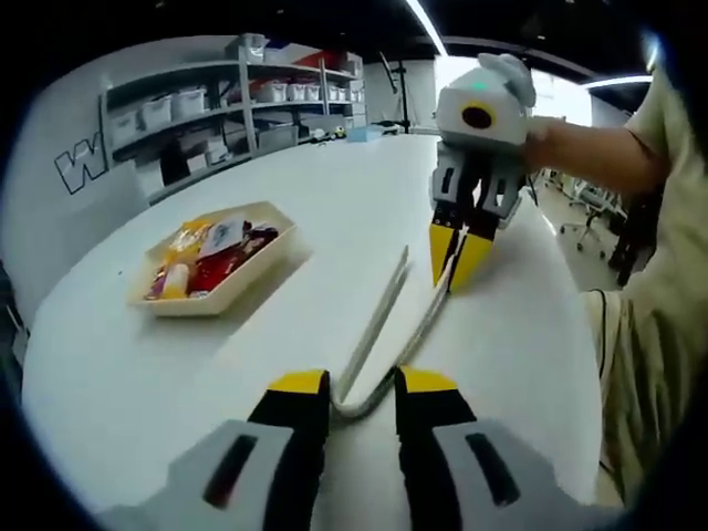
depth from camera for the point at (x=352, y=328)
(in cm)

15.4 cm

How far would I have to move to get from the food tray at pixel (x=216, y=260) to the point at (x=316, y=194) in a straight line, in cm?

24.9 cm

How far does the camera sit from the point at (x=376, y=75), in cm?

375.4 cm

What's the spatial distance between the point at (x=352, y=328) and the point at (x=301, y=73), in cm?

362.1 cm

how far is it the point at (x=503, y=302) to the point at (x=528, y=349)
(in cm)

4.6 cm

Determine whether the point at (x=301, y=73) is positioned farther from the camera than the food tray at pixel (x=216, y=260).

Yes

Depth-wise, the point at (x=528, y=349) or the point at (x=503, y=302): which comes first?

The point at (x=528, y=349)

